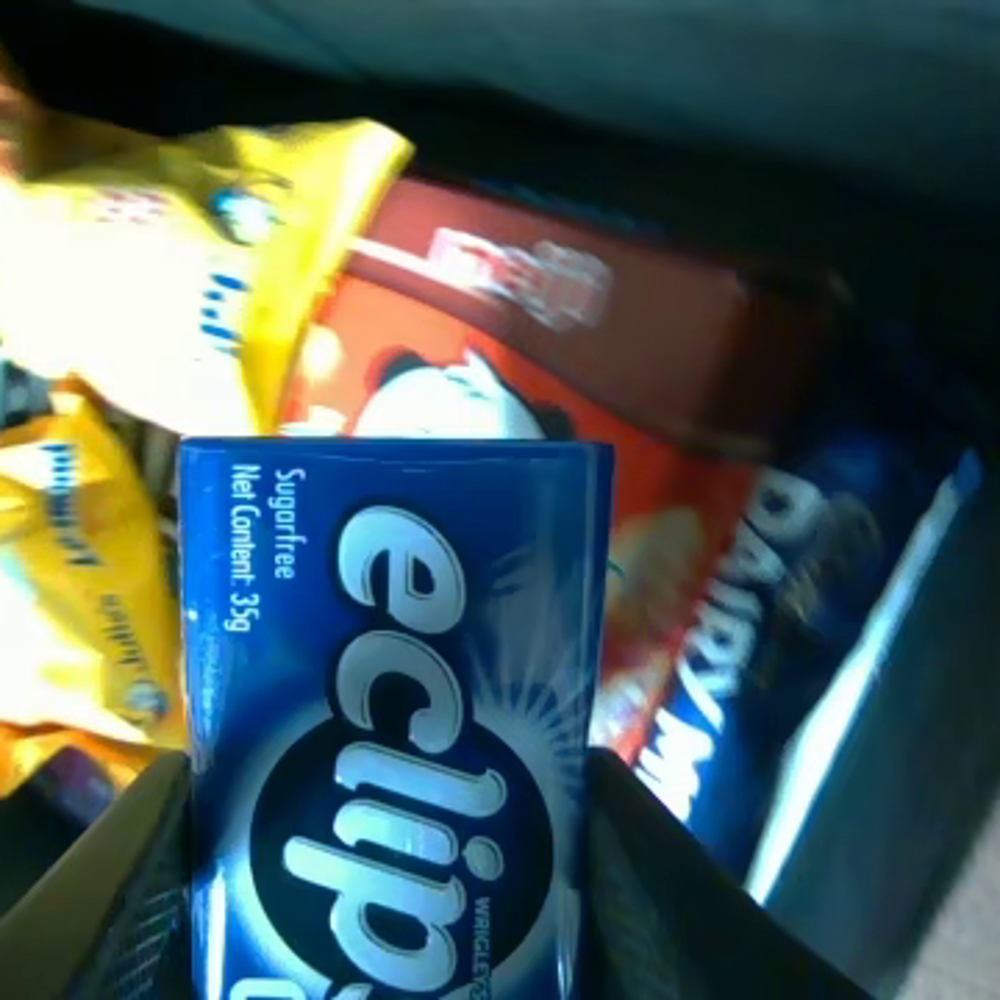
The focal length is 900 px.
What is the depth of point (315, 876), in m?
0.077
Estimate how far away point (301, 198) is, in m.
0.130
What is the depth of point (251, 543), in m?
0.077
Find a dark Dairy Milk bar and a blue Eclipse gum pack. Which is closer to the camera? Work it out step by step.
Dark Dairy Milk bar: at (798, 643), depth ~ 13.4 cm
Blue Eclipse gum pack: at (398, 720), depth ~ 7.6 cm
Compare the depths: 7.6 < 13.4
Answer: blue Eclipse gum pack
